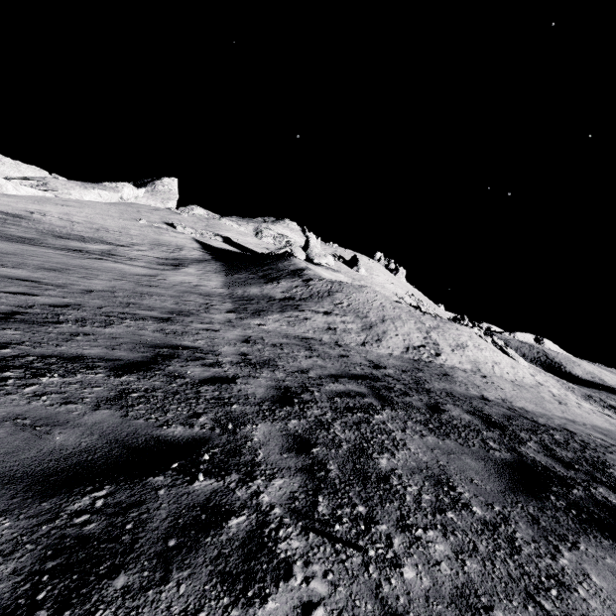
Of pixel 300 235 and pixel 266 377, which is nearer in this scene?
pixel 266 377

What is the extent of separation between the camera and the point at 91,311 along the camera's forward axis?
723 centimetres

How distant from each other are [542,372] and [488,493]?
86293mm

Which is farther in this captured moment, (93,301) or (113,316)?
(93,301)

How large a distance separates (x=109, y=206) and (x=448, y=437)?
40.8 m

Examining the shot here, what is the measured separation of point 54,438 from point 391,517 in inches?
99.5

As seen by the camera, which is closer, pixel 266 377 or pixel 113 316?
pixel 266 377

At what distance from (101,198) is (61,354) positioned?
40.5m

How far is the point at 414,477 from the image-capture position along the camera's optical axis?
303 cm

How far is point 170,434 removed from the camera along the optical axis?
2787 millimetres

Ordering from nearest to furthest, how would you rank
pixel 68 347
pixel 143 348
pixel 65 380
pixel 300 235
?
pixel 65 380, pixel 68 347, pixel 143 348, pixel 300 235

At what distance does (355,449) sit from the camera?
11.0 ft

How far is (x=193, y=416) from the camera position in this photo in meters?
3.29

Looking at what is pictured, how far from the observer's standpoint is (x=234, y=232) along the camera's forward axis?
1801 inches

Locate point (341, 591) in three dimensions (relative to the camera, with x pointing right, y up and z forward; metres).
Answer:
(0.17, -1.43, 1.60)

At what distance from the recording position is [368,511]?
7.62 ft

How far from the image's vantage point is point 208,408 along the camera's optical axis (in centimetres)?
359

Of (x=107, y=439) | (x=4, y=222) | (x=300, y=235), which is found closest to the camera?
(x=107, y=439)

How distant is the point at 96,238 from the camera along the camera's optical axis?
913 inches

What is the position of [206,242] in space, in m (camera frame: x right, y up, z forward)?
(-11.19, 7.26, 35.32)

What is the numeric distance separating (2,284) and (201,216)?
43336mm

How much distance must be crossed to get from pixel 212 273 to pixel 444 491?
1989cm

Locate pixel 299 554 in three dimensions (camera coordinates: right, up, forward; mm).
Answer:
(-48, -1375, 1774)
